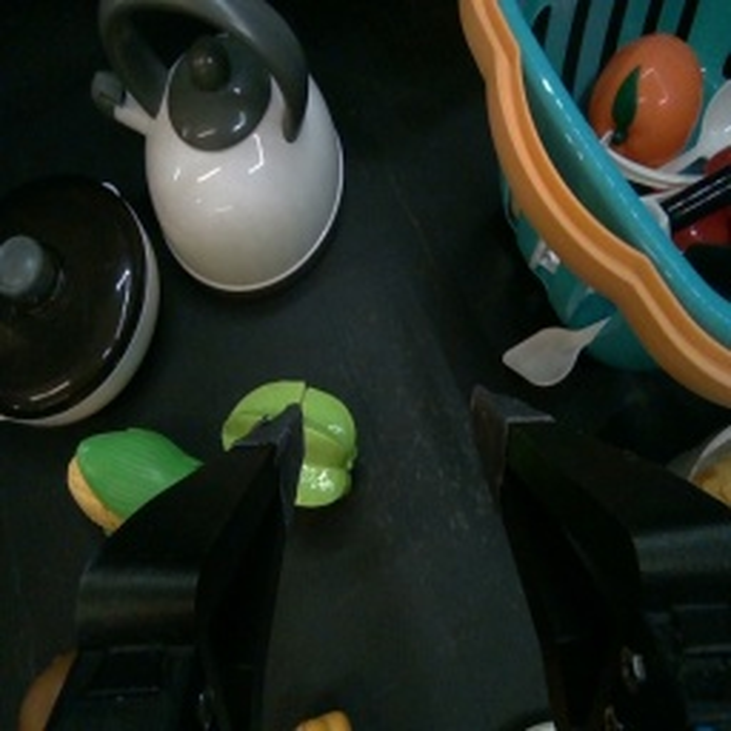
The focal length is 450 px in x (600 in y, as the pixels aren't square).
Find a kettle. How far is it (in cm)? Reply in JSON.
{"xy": [244, 155], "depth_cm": 23.7}
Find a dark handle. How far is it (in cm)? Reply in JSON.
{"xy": [261, 27], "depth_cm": 20.0}
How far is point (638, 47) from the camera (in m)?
0.253
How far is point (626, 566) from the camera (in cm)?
7.4
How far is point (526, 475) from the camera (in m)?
0.109
